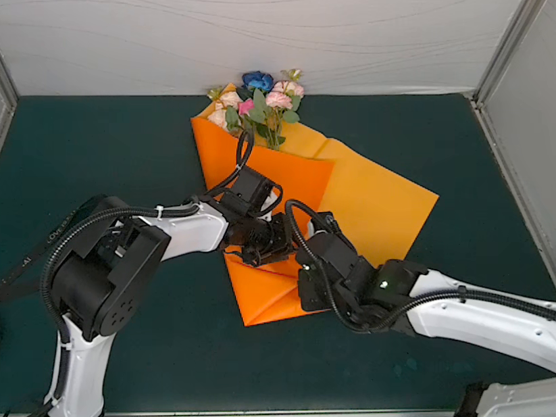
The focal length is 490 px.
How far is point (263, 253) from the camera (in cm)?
86.3
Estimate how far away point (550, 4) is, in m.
1.036
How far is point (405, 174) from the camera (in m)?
1.099
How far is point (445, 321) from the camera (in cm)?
54.5
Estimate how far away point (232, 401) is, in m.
0.802
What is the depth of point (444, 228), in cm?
100.5
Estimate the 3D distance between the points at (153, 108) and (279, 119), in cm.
31.3
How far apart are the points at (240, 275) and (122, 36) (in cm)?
58.7
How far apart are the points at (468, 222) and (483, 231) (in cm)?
3.2
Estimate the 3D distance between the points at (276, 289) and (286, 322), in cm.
5.7
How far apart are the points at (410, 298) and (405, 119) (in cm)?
72.0
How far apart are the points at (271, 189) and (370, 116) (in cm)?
49.2
